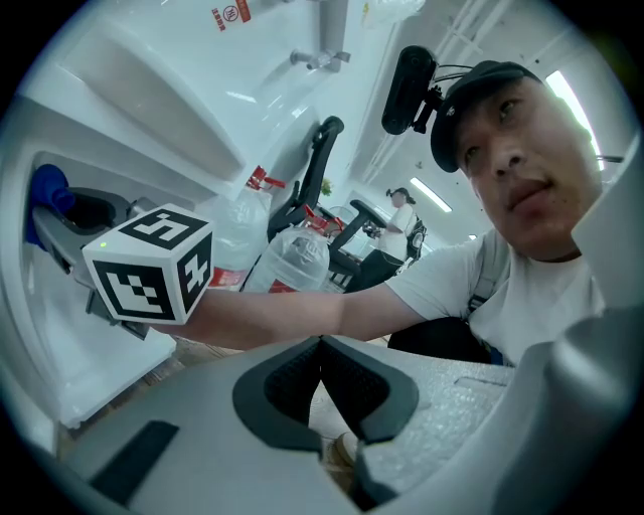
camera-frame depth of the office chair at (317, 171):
751mm.
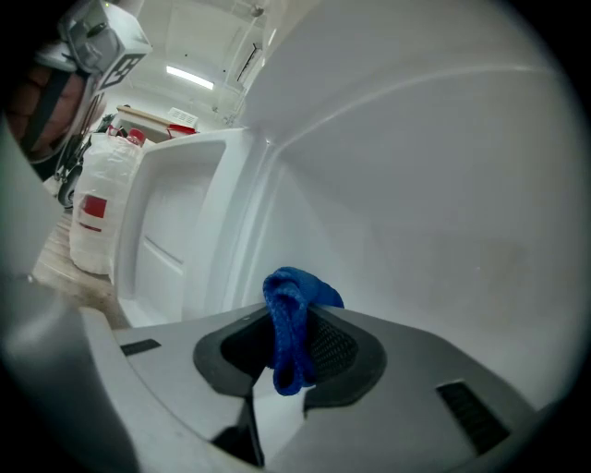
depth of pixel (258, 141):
116mm.
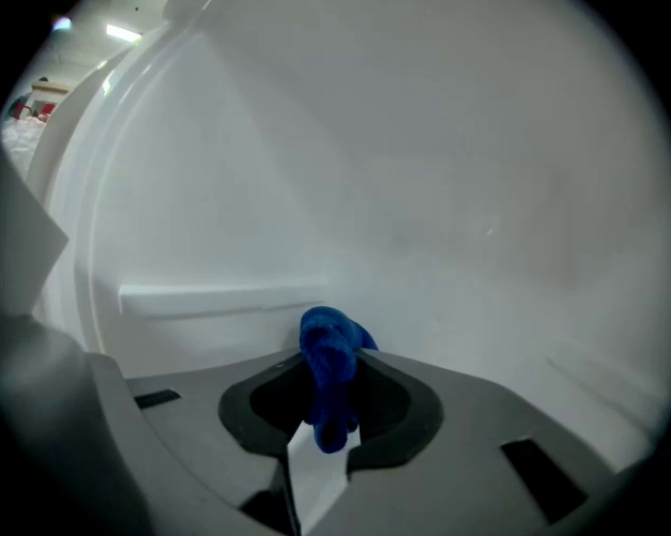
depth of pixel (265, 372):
66mm.
